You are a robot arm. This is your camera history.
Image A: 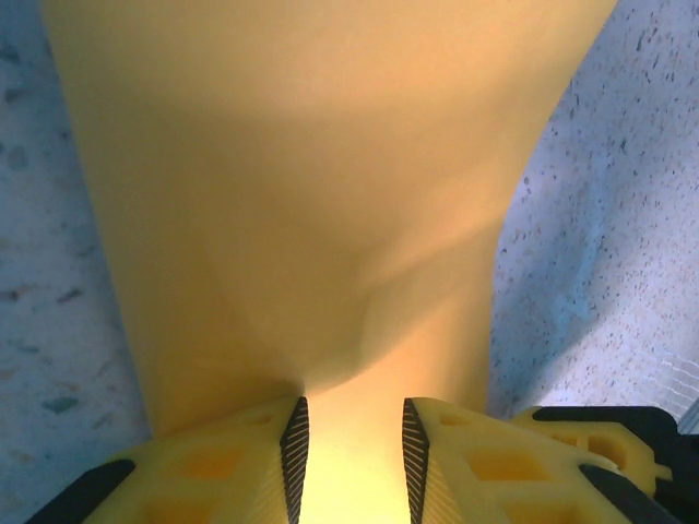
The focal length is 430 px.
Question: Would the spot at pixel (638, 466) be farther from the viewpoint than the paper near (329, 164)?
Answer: Yes

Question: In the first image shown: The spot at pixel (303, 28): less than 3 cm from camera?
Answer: No

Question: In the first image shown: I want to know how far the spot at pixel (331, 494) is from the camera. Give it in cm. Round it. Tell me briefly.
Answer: 11 cm or so.

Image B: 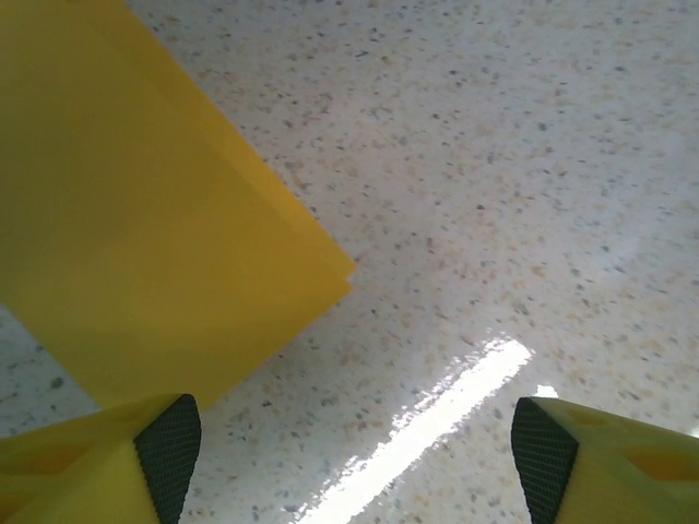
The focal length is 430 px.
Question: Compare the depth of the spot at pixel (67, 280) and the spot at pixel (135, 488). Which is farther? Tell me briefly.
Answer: Looks like the spot at pixel (67, 280).

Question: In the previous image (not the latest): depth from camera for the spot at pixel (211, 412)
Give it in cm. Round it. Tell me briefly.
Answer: 8 cm.

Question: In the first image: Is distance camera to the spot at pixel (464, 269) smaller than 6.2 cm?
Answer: No

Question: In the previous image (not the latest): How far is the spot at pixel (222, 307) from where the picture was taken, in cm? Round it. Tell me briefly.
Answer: Close to 8 cm.

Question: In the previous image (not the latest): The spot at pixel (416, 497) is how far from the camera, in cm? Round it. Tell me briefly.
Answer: The spot at pixel (416, 497) sits about 8 cm away.

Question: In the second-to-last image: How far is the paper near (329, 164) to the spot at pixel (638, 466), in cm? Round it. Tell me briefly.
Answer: It comes to 12 cm.

